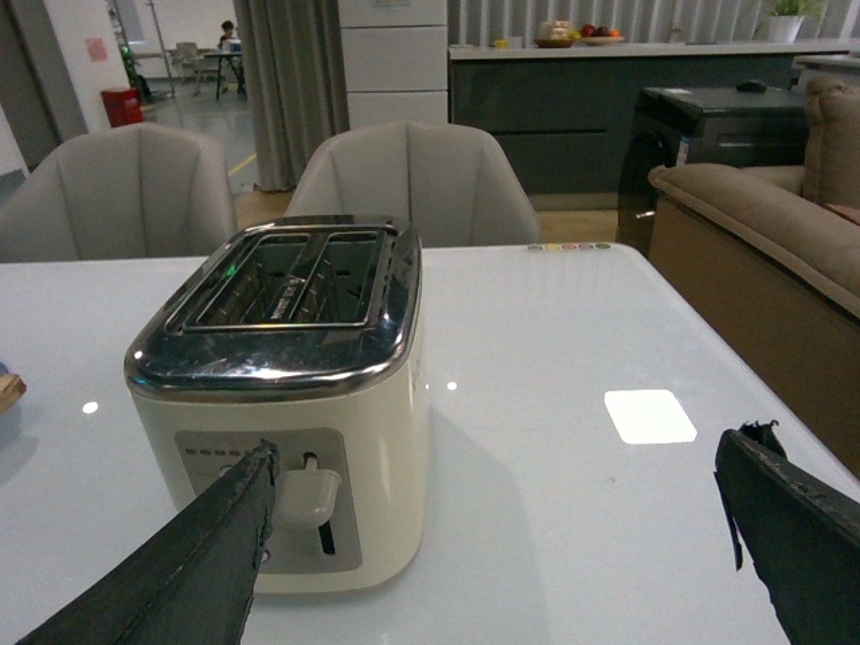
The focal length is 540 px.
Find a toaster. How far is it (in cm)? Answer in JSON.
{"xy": [289, 390], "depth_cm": 24.6}
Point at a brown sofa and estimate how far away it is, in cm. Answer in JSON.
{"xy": [766, 255], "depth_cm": 118.0}
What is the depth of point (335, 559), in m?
0.302
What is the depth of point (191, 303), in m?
0.312
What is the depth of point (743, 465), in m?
0.091
